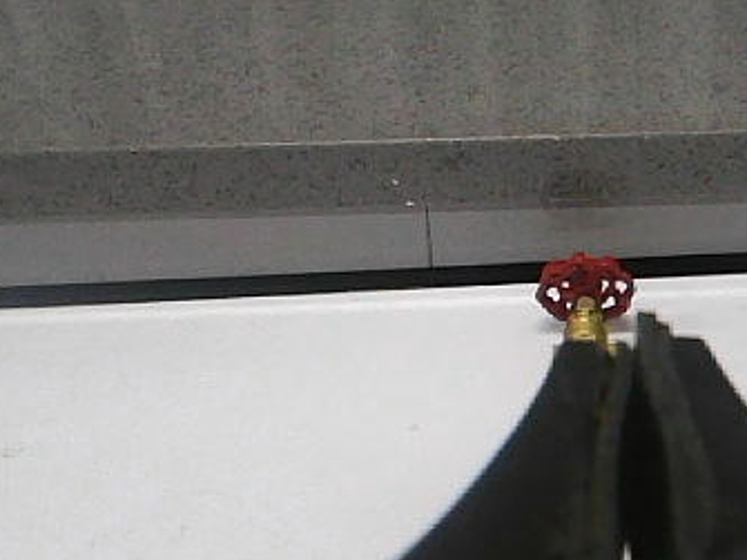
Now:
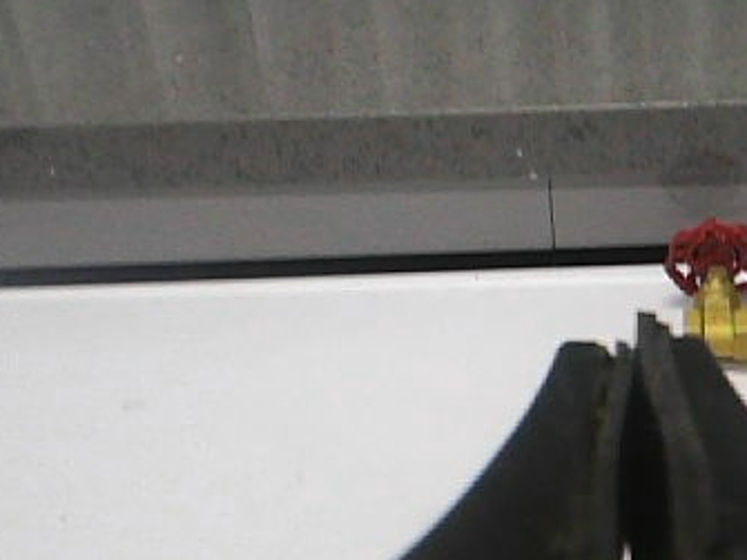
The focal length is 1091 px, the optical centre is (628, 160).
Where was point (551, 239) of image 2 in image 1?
[424, 262]
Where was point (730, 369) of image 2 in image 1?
hidden
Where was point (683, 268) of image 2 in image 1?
[553, 294]
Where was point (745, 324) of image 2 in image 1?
hidden
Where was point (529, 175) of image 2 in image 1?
[405, 202]
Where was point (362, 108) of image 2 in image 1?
[235, 138]
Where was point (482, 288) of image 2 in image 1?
[361, 310]
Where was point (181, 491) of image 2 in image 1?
[67, 546]
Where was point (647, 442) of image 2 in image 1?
on the gripper
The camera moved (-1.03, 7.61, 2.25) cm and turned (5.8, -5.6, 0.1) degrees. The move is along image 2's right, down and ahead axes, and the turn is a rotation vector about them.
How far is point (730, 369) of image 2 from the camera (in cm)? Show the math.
Match in image 1: hidden, so can't triangulate
Estimated depth ≈ 50.4 cm
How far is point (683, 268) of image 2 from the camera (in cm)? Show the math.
Match in image 1: (553, 294)
Lens distortion: small
Corrected for the turn = (553, 294) rotated by (-5.8, 5.6, -0.1) degrees = (660, 408)
Disparity in y = 408 - 268 = 140 px
Pixels from centre = 408 - 160 = 248 px
Depth = (focal length × move down - pixels from centre × move ahead) / disparity = (1091 × 7.61 - 248 × 2.25) / 140 = (8302.51 - 558) / 140 = 7744.51 / 140 = 55.3 cm
